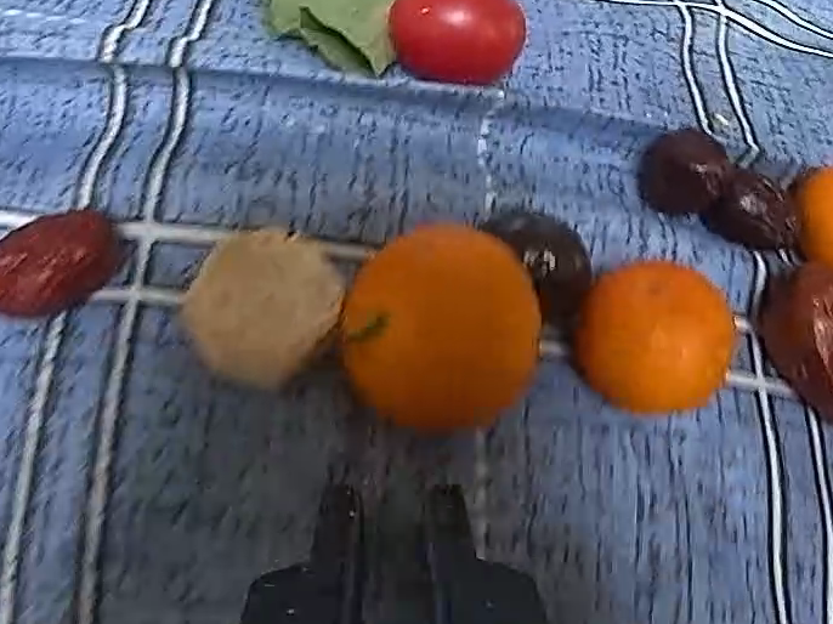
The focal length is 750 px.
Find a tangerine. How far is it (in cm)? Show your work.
Location: (440, 312)
Opposite edges: (440, 225), (440, 431)
Size in the image = 431 − 225 = 206 px
Real size ≈ 3.5 cm
Depth = focal length × real size ÷ size in the image = 750 × 3.5 ÷ 206 = 12.7 cm
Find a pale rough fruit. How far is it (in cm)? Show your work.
Location: (264, 301)
Opposite edges: (231, 380), (292, 235)
Size in the image = √((292 − 231)² + (380 − 235)²) = 157 px
Real size ≈ 2.8 cm
Depth = focal length × real size ÷ size in the image = 750 × 2.8 ÷ 157 = 13.4 cm
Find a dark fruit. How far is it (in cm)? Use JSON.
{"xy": [823, 340], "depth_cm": 14.6}
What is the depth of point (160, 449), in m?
0.132
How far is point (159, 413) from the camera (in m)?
0.135
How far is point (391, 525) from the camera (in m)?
0.132
